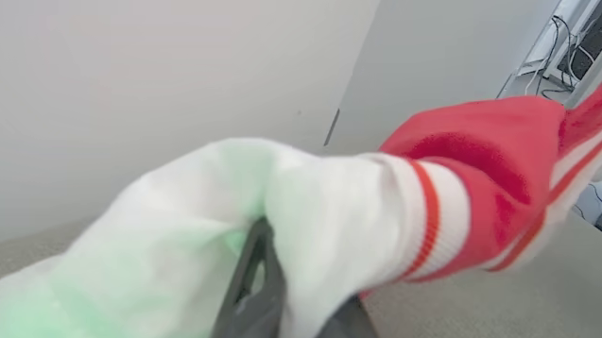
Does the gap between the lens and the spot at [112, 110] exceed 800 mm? No.
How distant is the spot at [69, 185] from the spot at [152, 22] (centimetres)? 19.3 cm.
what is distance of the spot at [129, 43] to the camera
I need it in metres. 0.438 m.
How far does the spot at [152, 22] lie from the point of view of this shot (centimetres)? 44.3 cm.
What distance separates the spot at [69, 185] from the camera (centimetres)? 48.5 cm.
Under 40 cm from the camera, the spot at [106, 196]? No.
